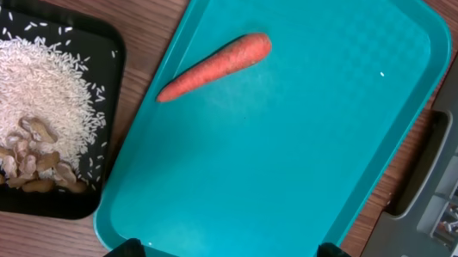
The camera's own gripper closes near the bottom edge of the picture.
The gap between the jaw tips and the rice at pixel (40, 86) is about 25.9 cm.
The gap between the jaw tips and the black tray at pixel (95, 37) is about 25.8 cm.
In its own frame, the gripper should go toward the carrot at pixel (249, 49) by 1.8 cm right and 4.4 cm up.
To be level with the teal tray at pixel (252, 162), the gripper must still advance 22.5 cm.
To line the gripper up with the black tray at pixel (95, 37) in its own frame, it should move 12.9 cm left and 5.6 cm up.
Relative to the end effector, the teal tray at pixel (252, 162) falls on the right.
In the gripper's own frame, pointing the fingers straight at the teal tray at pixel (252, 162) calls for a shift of 2.5 cm right and 8.3 cm down.
